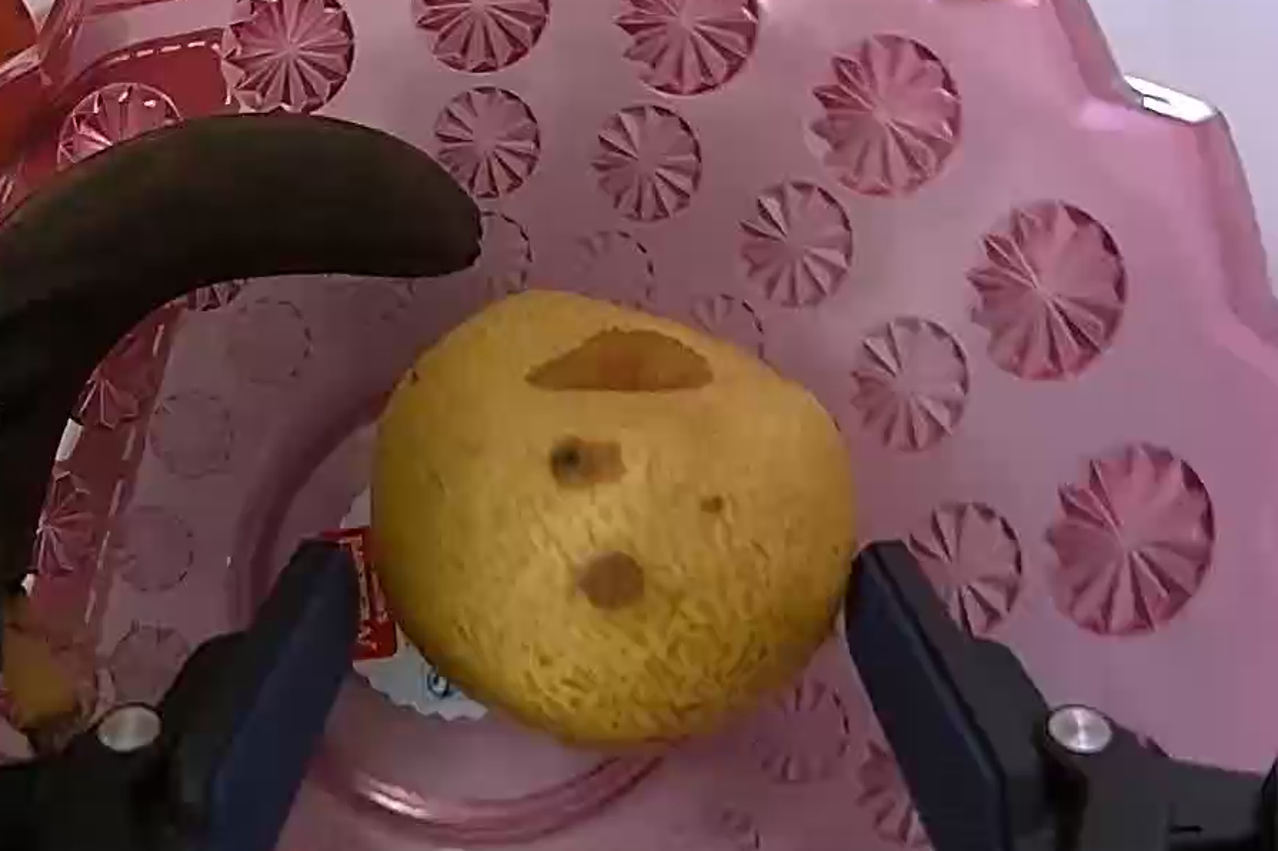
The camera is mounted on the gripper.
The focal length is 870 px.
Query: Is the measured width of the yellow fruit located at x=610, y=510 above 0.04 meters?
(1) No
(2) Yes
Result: 2
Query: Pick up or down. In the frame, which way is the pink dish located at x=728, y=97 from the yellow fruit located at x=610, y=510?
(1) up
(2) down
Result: 1
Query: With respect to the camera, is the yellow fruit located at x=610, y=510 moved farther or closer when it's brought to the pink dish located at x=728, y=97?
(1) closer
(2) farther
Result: 2
